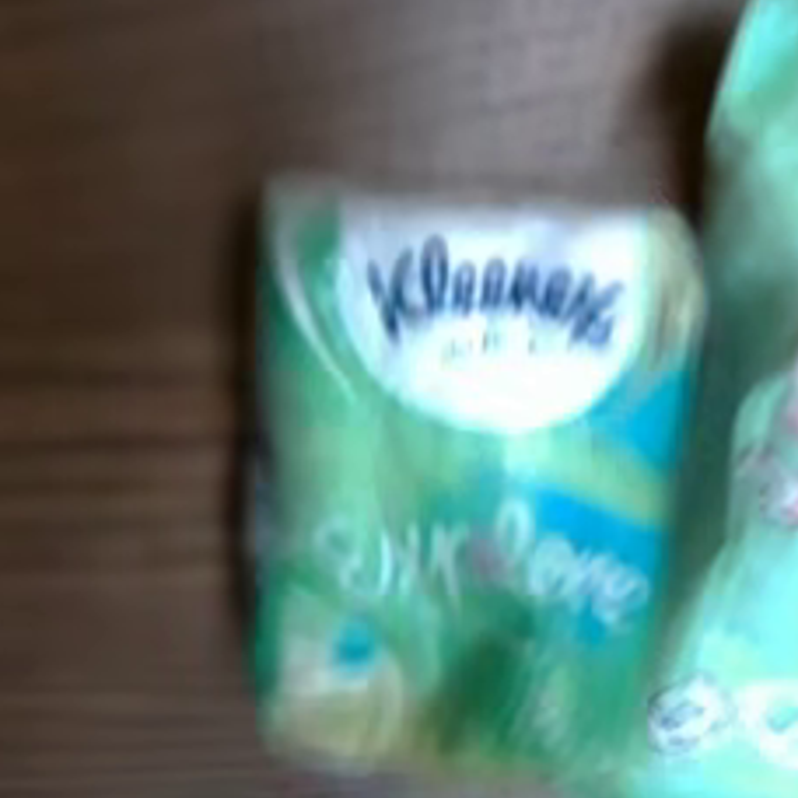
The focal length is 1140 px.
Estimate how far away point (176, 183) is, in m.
0.148
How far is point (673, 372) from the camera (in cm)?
13.6
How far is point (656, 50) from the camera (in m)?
0.149
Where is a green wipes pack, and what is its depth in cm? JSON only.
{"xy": [474, 323], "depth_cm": 12.9}
